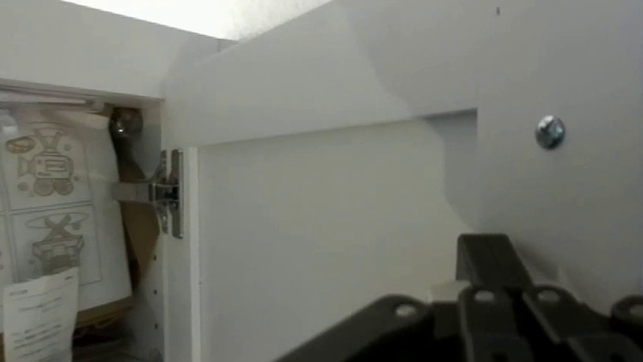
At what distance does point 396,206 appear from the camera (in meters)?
0.234

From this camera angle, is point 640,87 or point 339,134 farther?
point 339,134

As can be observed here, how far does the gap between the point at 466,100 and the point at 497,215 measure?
0.135ft

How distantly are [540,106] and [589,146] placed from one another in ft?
0.067

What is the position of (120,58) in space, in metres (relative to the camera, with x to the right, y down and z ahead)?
(-0.138, -0.084, 0.414)

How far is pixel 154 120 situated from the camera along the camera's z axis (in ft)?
1.498

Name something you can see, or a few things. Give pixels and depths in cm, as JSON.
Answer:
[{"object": "screw", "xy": [551, 132], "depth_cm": 16.3}, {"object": "receipt", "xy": [40, 328], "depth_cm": 44.2}, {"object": "open white cabinet door", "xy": [314, 218], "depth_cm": 28.6}, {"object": "metal hinge", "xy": [165, 195], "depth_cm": 43.4}]

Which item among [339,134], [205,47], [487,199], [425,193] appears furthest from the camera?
[205,47]

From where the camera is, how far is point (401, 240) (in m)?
0.234

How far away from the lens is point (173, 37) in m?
0.436

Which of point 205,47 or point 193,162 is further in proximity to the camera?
point 205,47

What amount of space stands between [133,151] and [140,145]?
0.64 inches

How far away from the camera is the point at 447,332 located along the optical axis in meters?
0.119

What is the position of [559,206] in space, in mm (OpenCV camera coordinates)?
(71, 8, 162)

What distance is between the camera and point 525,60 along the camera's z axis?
6.74 inches

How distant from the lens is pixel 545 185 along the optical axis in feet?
0.545

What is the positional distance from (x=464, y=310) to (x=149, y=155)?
1.295ft

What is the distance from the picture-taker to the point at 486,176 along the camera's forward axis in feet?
0.605
